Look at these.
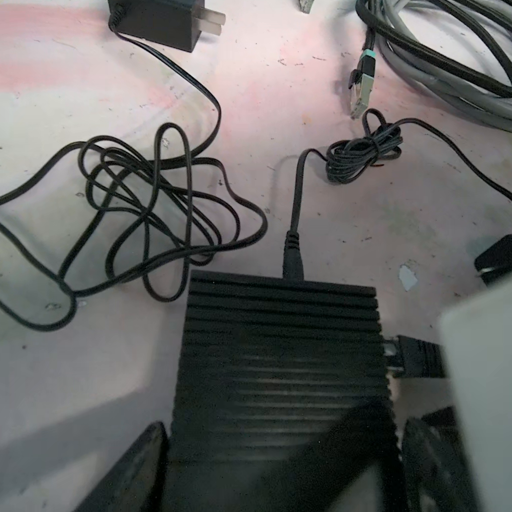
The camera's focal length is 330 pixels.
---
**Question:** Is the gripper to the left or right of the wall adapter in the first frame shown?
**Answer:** Right

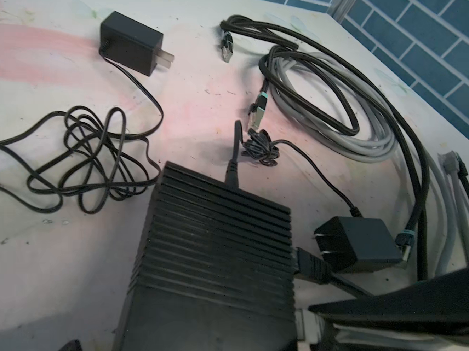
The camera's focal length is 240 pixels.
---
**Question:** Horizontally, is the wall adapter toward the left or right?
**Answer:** Left

